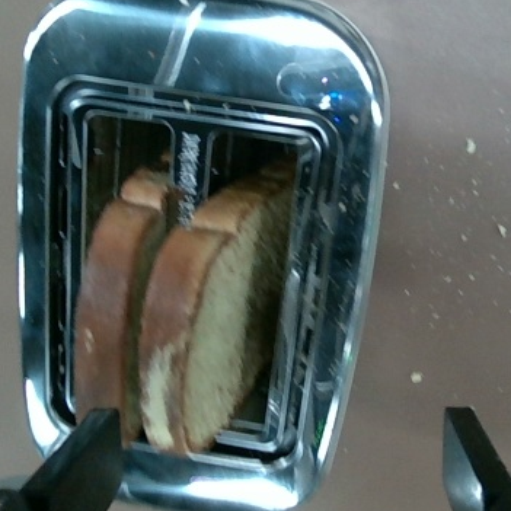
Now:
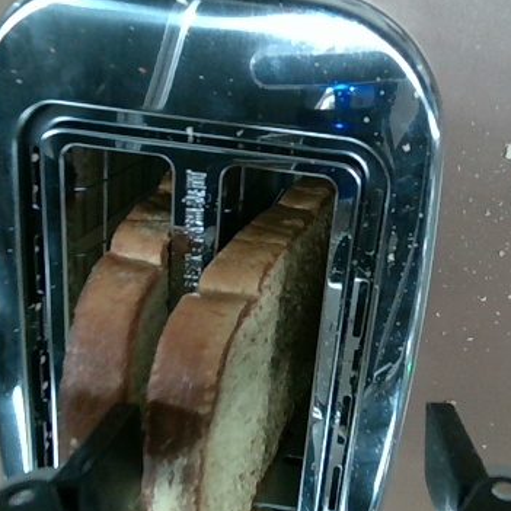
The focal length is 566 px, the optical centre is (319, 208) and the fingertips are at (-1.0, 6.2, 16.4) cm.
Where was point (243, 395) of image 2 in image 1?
[222, 315]
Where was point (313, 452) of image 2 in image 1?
[280, 373]
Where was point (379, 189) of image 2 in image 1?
[333, 152]
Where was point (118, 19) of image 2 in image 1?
[135, 15]
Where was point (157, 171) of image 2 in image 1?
[160, 145]
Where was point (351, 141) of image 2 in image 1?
[312, 114]
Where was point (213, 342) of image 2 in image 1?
[198, 261]
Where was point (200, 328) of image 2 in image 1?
[188, 249]
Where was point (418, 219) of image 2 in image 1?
[365, 177]
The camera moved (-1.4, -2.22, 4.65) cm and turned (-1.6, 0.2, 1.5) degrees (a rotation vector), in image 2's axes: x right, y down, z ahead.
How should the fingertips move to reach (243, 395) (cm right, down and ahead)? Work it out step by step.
Same point in image 1: (222, 315)
Lens distortion: small
Corrected for the turn = (222, 315) rotated by (1.6, -0.2, -1.5) degrees = (223, 301)
Disparity in y = 301 - 395 = -94 px
Pixels from centre = 301 - 208 = 93 px
Depth = (focal length · move down - pixels from centre · move ahead) / disparity = (566 · (-2.22) - 93 · 4.65) / (-94) = (-1256.52 - 432.45) / (-94) = -1688.97 / (-94) = 18.0 cm
Right of the camera = (x - centre x) · depth / focal length = (243 - 319) · 18.0 / 566 = -2.4 cm
Down from the camera = (y - centre y) · depth / focal length = (395 - 208) · 18.0 / 566 = 5.9 cm
Offset = (right, down, depth) - fingertips = (-2.4, 5.9, 18.0) - (-1.0, 6.2, 16.4) = (-1.4, -0.3, 1.6) cm
Between the fingers? no
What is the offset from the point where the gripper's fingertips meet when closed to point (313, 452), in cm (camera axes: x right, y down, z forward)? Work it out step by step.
Same point in image 1: (280, 373)
Lens distortion: small
Corrected for the turn = (280, 373) rotated by (1.6, -0.2, -1.5) degrees = (282, 357)
Disparity in y = 357 - 452 = -95 px
Pixels from centre = 357 - 208 = 149 px
Depth = (focal length · move down - pixels from centre · move ahead) / disparity = (566 · (-2.22) - 149 · 4.65) / (-95) = (-1256.52 - 692.85) / (-95) = -1949.37 / (-95) = 20.5 cm
Right of the camera = (x - centre x) · depth / focal length = (313 - 319) · 20.5 / 566 = -0.2 cm
Down from the camera = (y - centre y) · depth / focal length = (452 - 208) · 20.5 / 566 = 8.8 cm
Offset = (right, down, depth) - fingertips = (-0.2, 8.8, 20.5) - (-1.0, 6.2, 16.4) = (0.8, 2.6, 4.1) cm
Between the fingers? no
